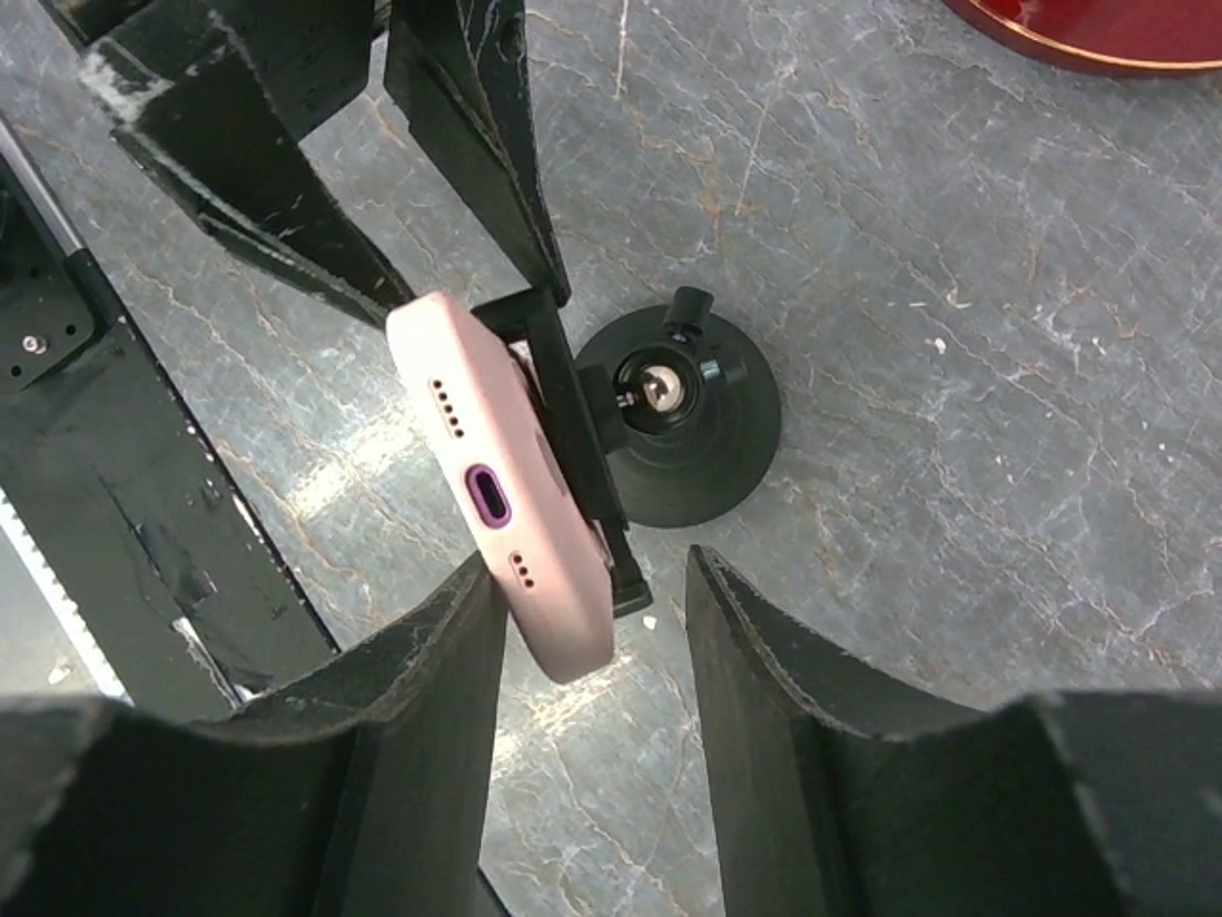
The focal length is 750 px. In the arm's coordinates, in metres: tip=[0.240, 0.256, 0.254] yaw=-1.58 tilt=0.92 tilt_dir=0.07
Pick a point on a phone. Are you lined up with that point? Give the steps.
Phone: pixel (464, 381)
Going straight down, the gripper lands at: (597, 564)
Offset right in the picture ≈ -0.019 m
Offset up in the picture ≈ 0.032 m
Picture right, in the arm's axes = (cos(yaw), sin(yaw)) = (cos(-1.58), sin(-1.58)) = (-0.009, -1.000)
Picture up, in the arm's axes = (-sin(yaw), cos(yaw)) = (1.000, -0.009)
Move = offset right * picture right + offset up * picture up = -0.019 * (-0.009, -1.000) + 0.032 * (1.000, -0.009) = (0.032, 0.019) m
New position = tip + move = (0.240, 0.256) + (0.032, 0.019) = (0.272, 0.275) m
Length of the move = sqrt(0.032^2 + 0.019^2) = 0.037 m
Lined up (within 0.02 m)? 0.037 >= 0.02, so no
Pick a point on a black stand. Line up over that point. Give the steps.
Black stand: pixel (707, 447)
Going straight down, the gripper lands at: (597, 564)
Offset right in the picture ≈ 0.030 m
Offset up in the picture ≈ 0.037 m
Picture right, in the arm's axes = (cos(yaw), sin(yaw)) = (cos(-1.58), sin(-1.58)) = (-0.009, -1.000)
Picture up, in the arm's axes = (-sin(yaw), cos(yaw)) = (1.000, -0.009)
Move = offset right * picture right + offset up * picture up = 0.030 * (-0.009, -1.000) + 0.037 * (1.000, -0.009) = (0.037, -0.030) m
New position = tip + move = (0.240, 0.256) + (0.037, -0.030) = (0.277, 0.226) m
Length of the move = sqrt(0.037^2 + (-0.030)^2) = 0.048 m
Already lined up (within 0.02 m)? 0.048 >= 0.02, so no
